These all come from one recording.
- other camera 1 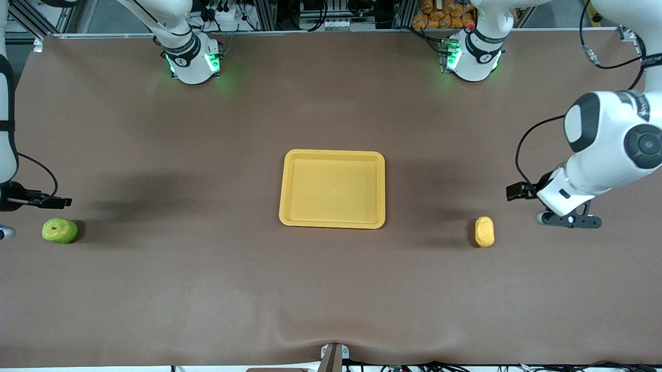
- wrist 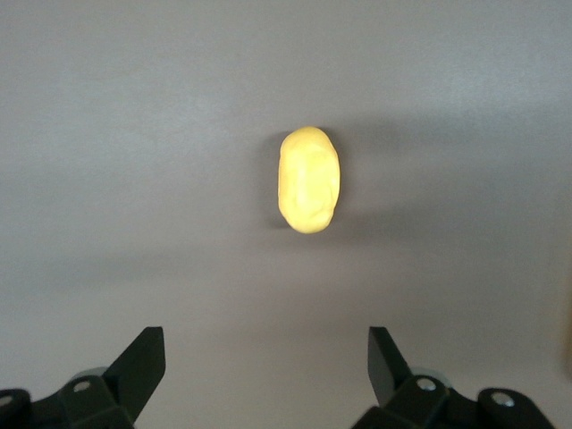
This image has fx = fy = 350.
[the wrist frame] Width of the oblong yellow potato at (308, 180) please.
About 1.9 inches
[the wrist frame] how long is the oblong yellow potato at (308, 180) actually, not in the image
About 3.3 inches
